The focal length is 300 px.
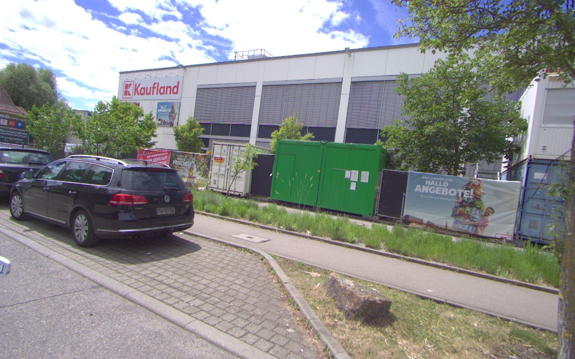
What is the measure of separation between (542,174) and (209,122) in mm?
25626

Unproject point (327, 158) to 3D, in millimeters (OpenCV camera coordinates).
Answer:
(1681, -1217, 12889)

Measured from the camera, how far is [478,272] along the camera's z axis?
542 cm

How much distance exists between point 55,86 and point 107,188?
7937cm

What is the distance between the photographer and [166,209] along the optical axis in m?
5.25

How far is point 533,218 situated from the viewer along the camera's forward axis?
9.52 metres

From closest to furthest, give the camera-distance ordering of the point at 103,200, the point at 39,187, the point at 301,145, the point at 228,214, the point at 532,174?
1. the point at 103,200
2. the point at 39,187
3. the point at 228,214
4. the point at 532,174
5. the point at 301,145

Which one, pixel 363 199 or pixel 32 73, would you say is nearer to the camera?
pixel 363 199

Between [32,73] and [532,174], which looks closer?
[532,174]

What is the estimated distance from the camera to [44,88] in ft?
193

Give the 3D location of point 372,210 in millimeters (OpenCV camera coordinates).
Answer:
(3353, 894, 11878)

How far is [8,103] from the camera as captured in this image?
48.3 m

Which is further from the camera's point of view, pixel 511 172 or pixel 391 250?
pixel 511 172

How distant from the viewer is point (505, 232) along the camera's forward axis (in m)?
9.81

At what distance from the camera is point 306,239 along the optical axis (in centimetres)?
702

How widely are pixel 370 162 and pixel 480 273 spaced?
23.2ft

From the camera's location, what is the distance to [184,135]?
20.7 m

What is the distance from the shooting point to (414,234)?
288 inches

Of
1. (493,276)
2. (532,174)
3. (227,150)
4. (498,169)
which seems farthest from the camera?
(498,169)

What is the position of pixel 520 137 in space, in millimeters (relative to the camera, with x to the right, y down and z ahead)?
(8919, -1849, 11369)

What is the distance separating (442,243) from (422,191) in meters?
5.04

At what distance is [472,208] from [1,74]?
7768 centimetres

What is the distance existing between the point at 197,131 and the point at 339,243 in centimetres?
1728
